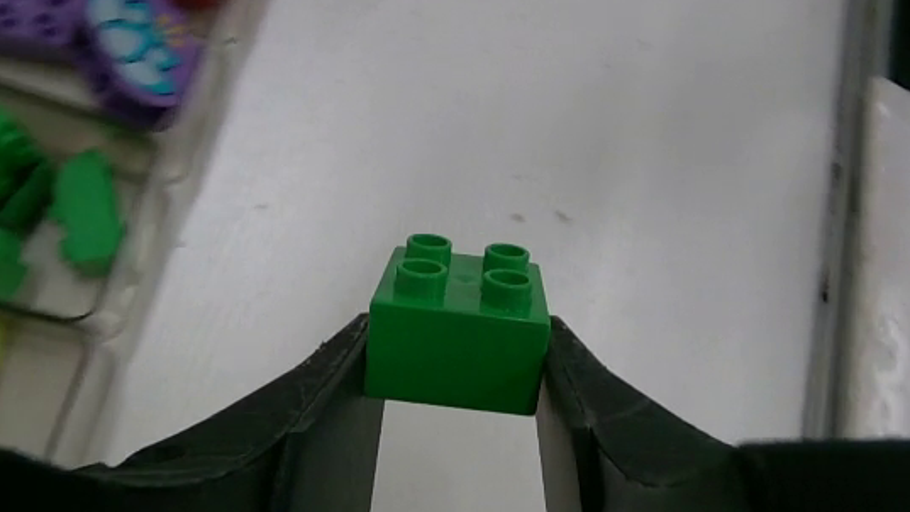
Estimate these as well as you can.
Relative to the purple lego at pixel 16,14, is the camera's pointing error a leftward one?
A) no B) yes
=> A
If you scatter-plot the objects' pixel coordinates on matplotlib's default y-up axes without inverting them, which of the purple lego at pixel 16,14 or the studs-up dark green brick at pixel 456,322 is plotted higher?
A) the studs-up dark green brick B) the purple lego
=> A
In standard image coordinates, is the x value of the purple lego at pixel 16,14 greater than half the image width?
A) no B) yes
=> A
A graduated filter darkens the photo progressively toward its bottom edge. Which of the studs-up dark green brick at pixel 456,322 or the purple lego at pixel 16,14 gets darkened more?
A) the studs-up dark green brick B) the purple lego
=> A
